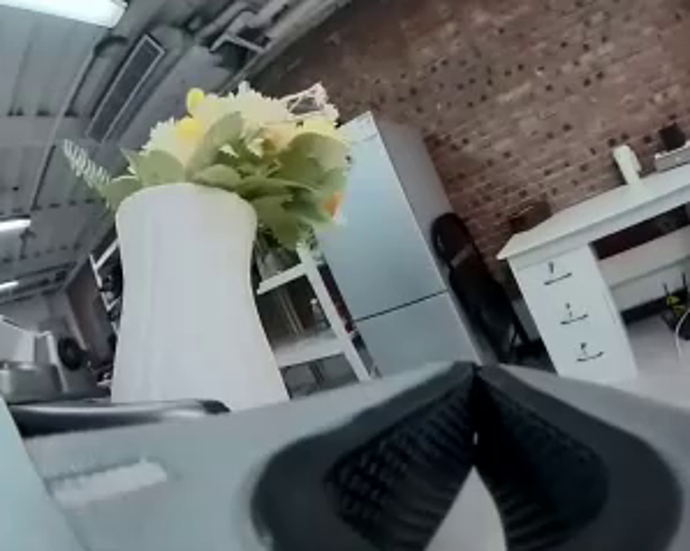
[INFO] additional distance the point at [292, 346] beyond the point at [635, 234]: 0.9 m
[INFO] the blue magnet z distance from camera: no blue magnet visible
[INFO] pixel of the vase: [195, 295]
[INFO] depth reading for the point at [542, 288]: 1.3 m
